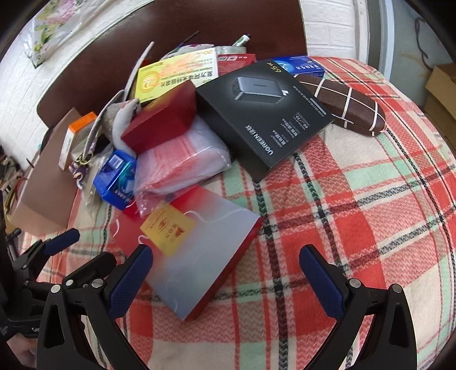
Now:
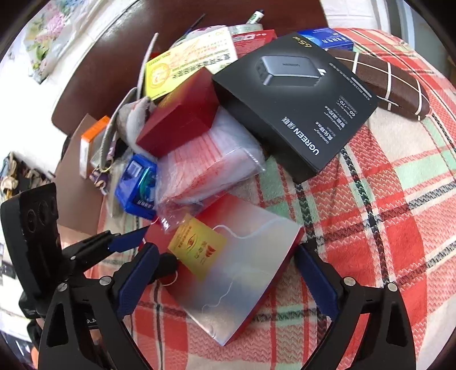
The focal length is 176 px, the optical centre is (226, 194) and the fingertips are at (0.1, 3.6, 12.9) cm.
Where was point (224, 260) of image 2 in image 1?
[191, 239]
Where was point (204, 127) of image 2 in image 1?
[183, 129]
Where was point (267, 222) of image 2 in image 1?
[230, 211]
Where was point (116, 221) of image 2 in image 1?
[89, 210]
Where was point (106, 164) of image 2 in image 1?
[86, 158]
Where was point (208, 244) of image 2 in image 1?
[178, 226]
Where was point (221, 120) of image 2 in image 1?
[197, 126]
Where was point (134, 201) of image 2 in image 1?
[112, 190]
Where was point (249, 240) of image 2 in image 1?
[214, 225]
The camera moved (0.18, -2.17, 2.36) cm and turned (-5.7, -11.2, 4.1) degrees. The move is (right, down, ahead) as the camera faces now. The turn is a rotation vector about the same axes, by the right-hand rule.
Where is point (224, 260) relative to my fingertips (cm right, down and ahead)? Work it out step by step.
Match in image 1: (191, 239)
Lens distortion: small
With the camera's turn undone = (191, 239) rotated by (5.7, 11.2, -4.1) degrees = (229, 221)
Parallax in y = 221 − 260 = -39 px
Pixels from centre = 221 − 194 = 27 px
Depth = (focal length × move down − pixels from centre × move ahead) ÷ parallax = (176 × (-2.17) − 27 × 2.36) ÷ (-39) = (-381.92 − 63.72) ÷ (-39) = -445.64 ÷ (-39) = 11.4 cm
Right of the camera ≈ -0.2 cm
Down from the camera ≈ 4.5 cm
Offset = (right, down, depth) − fingertips = (-0.2, 4.5, 11.4) − (0.1, 3.6, 12.9) = (-0.3, 0.9, -1.5) cm
Between the fingers? yes
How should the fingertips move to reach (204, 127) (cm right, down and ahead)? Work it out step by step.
Match in image 1: (183, 129)
Lens distortion: too large to triangulate
Estimated depth ≈ 12.9 cm
Right of the camera ≈ -1.7 cm
Down from the camera ≈ -5.1 cm
Offset = (right, down, depth) − fingertips = (-1.7, -5.1, 12.9) − (0.1, 3.6, 12.9) = (-1.8, -8.7, 0.0) cm
Between the fingers? no
